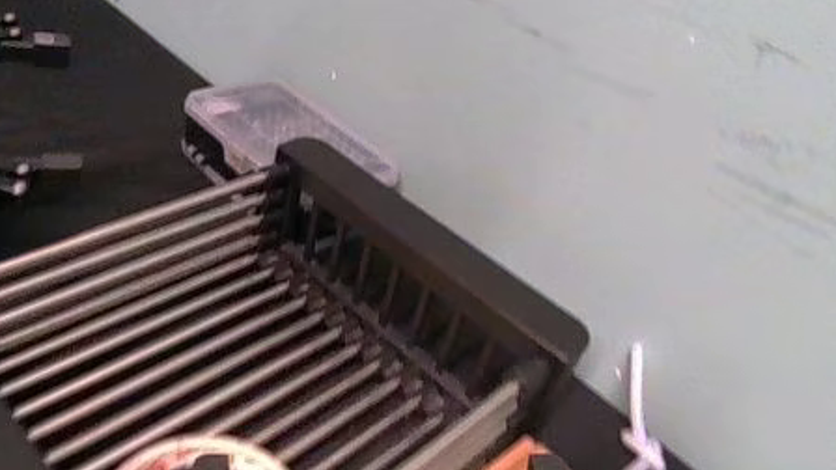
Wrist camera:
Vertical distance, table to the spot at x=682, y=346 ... 5.8 centimetres
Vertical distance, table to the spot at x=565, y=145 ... 12.6 centimetres
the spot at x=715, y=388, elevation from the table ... 4.8 centimetres
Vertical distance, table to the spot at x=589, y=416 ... 0.0 centimetres
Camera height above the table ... 31.4 centimetres
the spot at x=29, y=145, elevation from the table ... 0.0 centimetres
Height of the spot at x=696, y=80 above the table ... 19.1 centimetres
